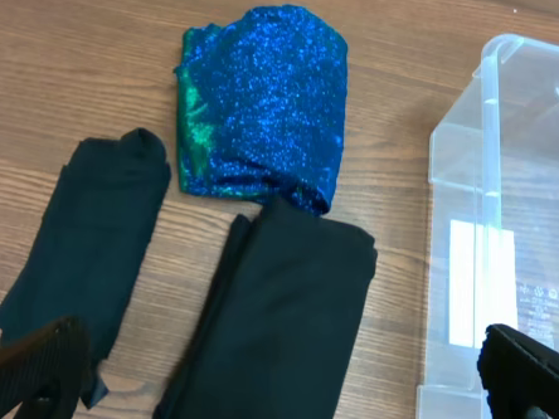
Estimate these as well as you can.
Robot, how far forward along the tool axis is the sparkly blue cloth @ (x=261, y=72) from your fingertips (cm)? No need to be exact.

32 cm.

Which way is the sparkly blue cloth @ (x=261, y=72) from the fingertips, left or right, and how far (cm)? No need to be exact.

2 cm to the left.

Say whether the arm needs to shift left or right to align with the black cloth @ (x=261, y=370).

Left.

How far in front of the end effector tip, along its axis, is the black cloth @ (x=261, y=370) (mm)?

152 mm.

